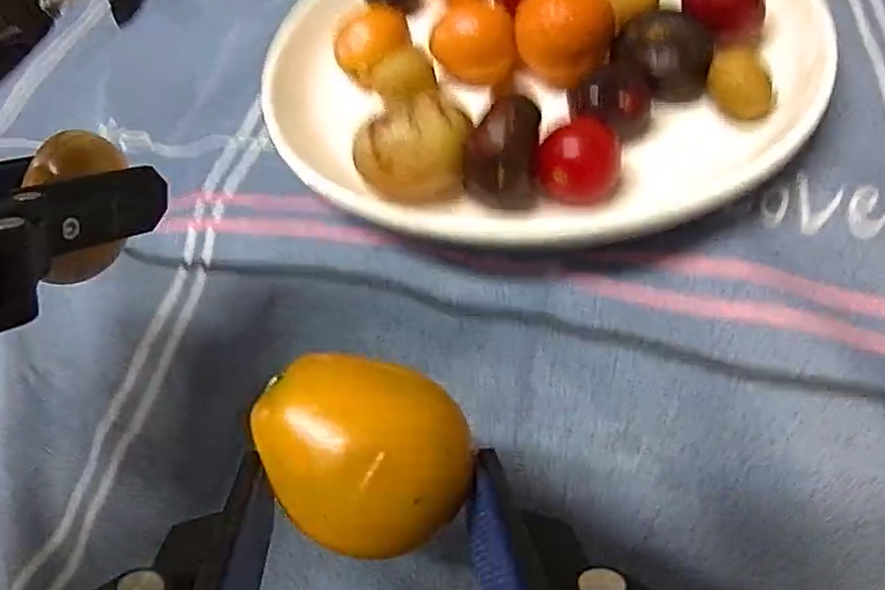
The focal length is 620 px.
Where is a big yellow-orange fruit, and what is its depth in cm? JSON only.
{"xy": [362, 447], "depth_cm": 10.1}
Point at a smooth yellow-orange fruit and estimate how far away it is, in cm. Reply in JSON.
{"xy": [70, 155], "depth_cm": 15.8}
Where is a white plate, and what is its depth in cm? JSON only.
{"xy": [693, 160], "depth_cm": 19.9}
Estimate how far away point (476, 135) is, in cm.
19.4
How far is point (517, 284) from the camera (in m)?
0.21
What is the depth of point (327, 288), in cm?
23.9
